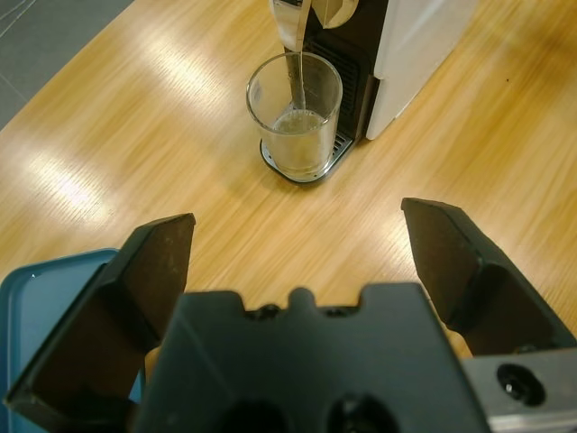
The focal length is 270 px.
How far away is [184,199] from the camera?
309mm

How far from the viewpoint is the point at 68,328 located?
0.06m

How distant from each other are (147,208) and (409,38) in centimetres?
30.0

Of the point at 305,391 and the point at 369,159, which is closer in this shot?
the point at 305,391

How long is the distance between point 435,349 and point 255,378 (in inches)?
1.21

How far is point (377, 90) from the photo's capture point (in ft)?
0.73

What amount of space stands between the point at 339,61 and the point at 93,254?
31.2 cm

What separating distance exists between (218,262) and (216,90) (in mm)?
218

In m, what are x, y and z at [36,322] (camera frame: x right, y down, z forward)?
(-0.285, 0.098, 0.289)

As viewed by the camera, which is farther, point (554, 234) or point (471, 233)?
point (554, 234)

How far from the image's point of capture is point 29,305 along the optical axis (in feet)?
0.97

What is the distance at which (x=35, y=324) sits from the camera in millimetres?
289

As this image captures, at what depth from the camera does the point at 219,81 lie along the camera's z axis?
34.2 cm

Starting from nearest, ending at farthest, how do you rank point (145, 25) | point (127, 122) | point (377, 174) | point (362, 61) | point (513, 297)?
point (513, 297) → point (362, 61) → point (377, 174) → point (127, 122) → point (145, 25)

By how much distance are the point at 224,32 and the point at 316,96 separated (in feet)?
0.70

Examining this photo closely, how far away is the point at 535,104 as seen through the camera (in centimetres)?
29.6

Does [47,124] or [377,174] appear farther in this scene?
[47,124]

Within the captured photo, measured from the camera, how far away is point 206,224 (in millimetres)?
300

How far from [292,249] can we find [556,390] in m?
0.25

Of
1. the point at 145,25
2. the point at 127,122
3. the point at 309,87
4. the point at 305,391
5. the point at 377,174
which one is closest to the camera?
the point at 305,391

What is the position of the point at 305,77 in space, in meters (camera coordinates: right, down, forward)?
(0.009, -0.137, 0.235)

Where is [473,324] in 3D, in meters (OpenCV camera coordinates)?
(0.055, 0.028, 0.082)

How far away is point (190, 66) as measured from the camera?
1.154ft
